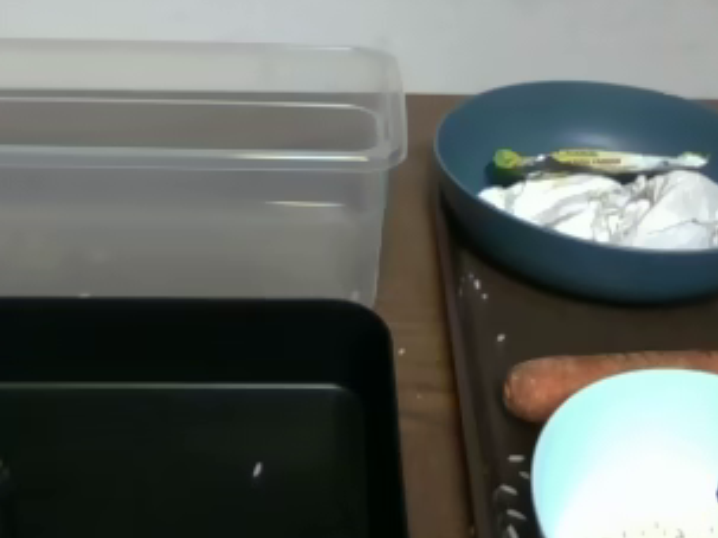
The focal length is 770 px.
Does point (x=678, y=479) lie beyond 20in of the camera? Nope
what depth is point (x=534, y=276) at 15.5in
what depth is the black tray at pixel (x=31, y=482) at 11.7in
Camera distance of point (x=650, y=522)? 10.7in
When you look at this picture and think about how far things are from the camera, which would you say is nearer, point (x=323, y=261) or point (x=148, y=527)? Point (x=148, y=527)
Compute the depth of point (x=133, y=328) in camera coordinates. 12.9in
